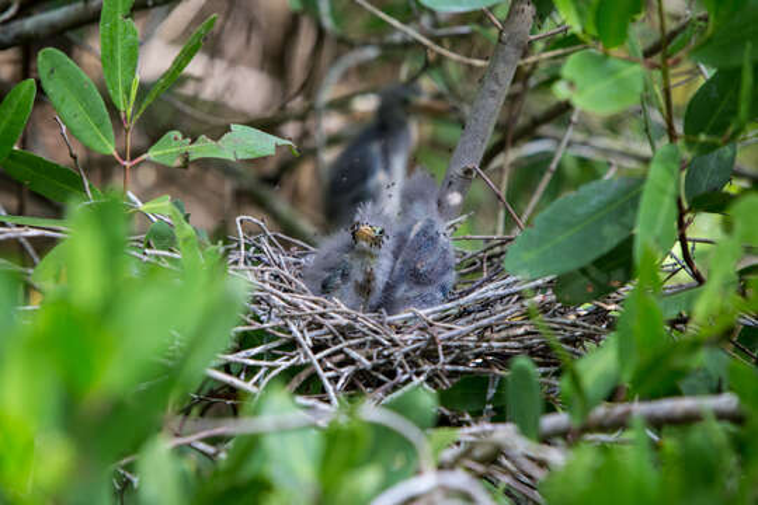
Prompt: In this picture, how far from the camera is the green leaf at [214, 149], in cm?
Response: Maybe 79.4cm.

